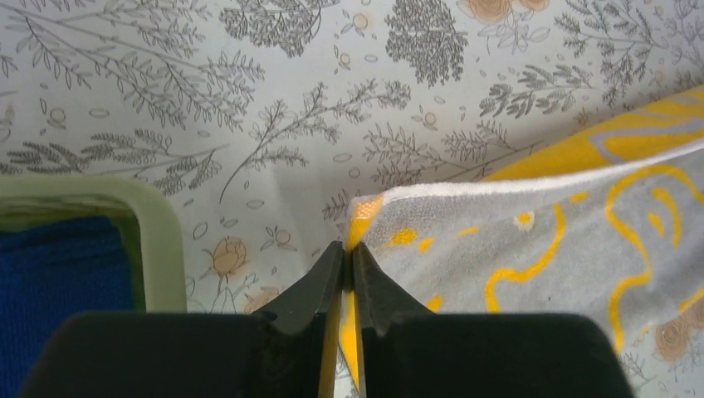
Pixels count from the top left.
The distance between the lens and the green basket at (163, 240) is 0.103 meters.
Measured from the camera, the blue towel at (63, 282) is 0.116 meters away.
Seen from the camera, point (258, 256) lies at a depth of 0.192 meters.
Ranking point (476, 235) and point (88, 118) by depth, the farther comes out as point (476, 235).
